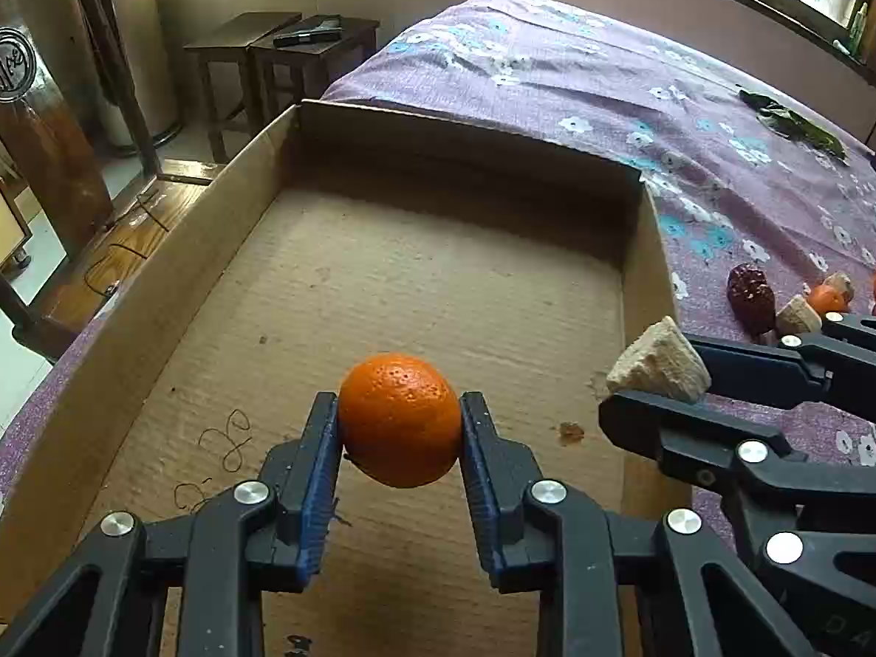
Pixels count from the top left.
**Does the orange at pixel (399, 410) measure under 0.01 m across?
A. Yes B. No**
B.

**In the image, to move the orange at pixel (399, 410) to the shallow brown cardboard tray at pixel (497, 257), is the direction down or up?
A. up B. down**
A.

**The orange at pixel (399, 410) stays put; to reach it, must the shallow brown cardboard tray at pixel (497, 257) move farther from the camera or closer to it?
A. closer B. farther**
A.

